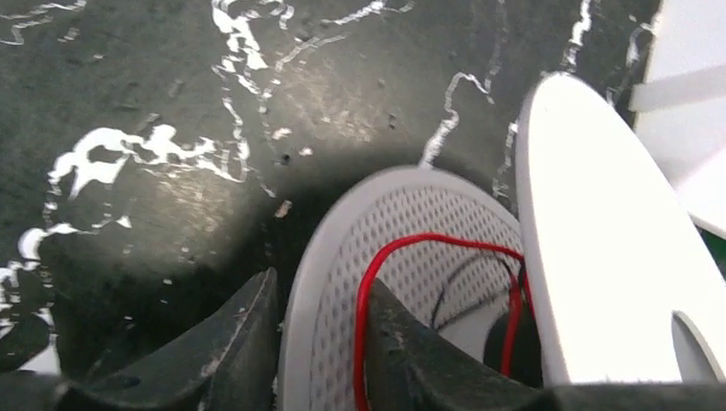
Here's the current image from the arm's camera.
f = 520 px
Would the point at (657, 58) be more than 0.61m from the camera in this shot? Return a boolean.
False
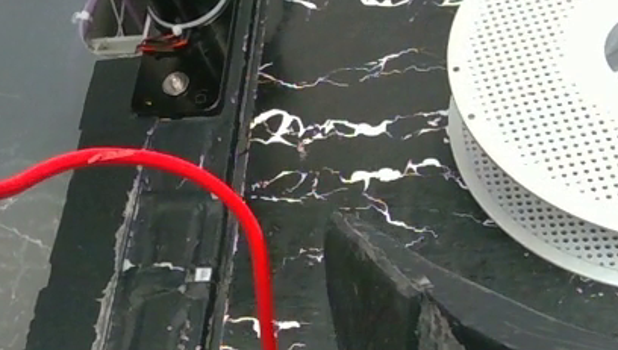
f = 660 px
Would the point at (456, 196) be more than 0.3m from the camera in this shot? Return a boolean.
True
